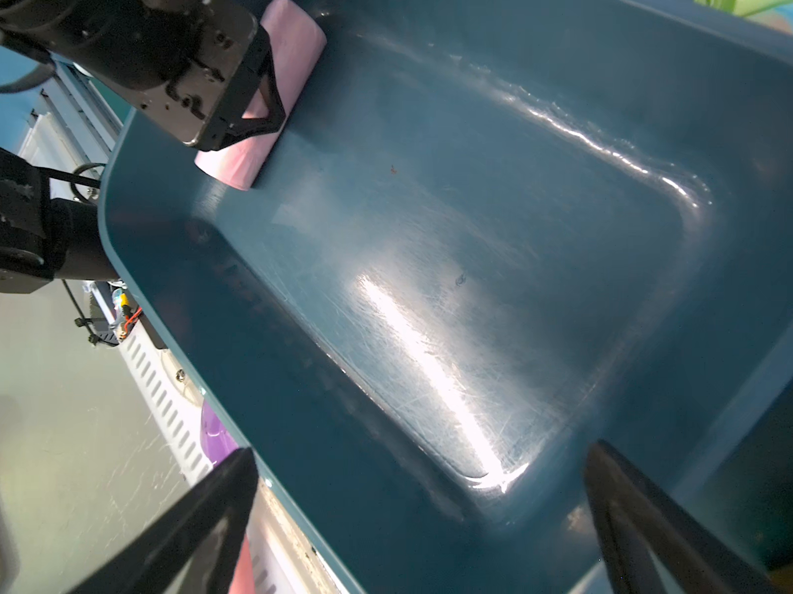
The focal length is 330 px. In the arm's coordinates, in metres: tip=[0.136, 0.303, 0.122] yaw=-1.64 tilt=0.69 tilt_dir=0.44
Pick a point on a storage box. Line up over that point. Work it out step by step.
Storage box: at (497, 258)
Spot straight below the gripper: (484, 399)
Offset right in the image ≈ 0.011 m
Offset up in the image ≈ 0.079 m
Image right, in the arm's axes = (cos(yaw), sin(yaw)) = (cos(-1.64), sin(-1.64)) = (-0.069, -0.998)
Image up, in the arm's axes = (-sin(yaw), cos(yaw)) = (0.998, -0.069)
Move = offset right × image right + offset up × image up = 0.011 × (-0.069, -0.998) + 0.079 × (0.998, -0.069) = (0.078, -0.016) m
Target = tip + move = (0.136, 0.303) + (0.078, -0.016) = (0.214, 0.287) m
Distance to move = √(0.078² + (-0.016)²) = 0.080 m
Lined up to begin with (within 0.02 m)? 0.080 ≥ 0.02, so no
